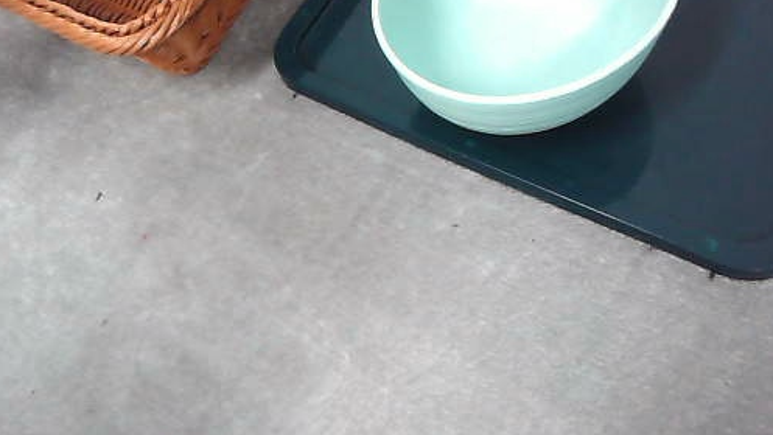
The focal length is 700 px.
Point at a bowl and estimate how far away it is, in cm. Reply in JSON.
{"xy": [526, 20], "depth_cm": 33.9}
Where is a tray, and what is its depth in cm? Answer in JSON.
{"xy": [705, 163], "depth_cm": 29.0}
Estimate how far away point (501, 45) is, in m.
0.340
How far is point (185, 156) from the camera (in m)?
0.381
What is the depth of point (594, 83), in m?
0.260
